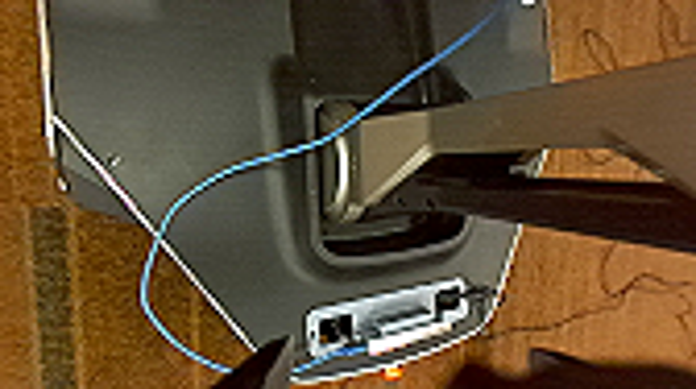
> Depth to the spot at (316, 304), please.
It's 419 millimetres away.
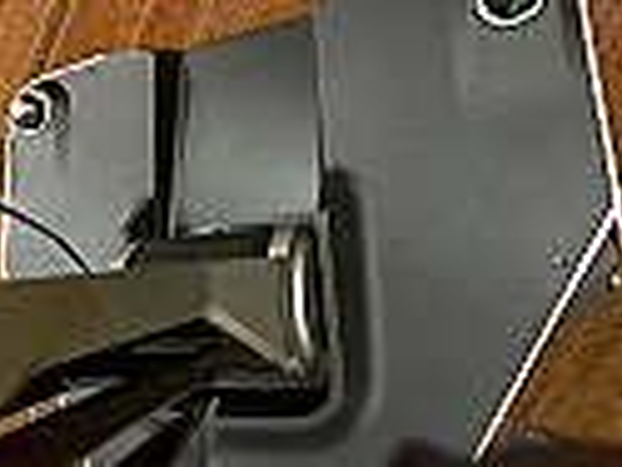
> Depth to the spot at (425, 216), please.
It's 378 millimetres away.
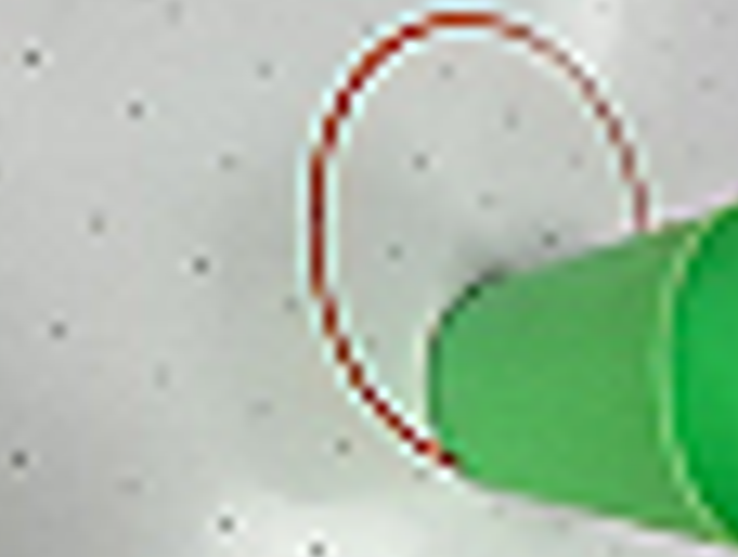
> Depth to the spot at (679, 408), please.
It's 315 millimetres away.
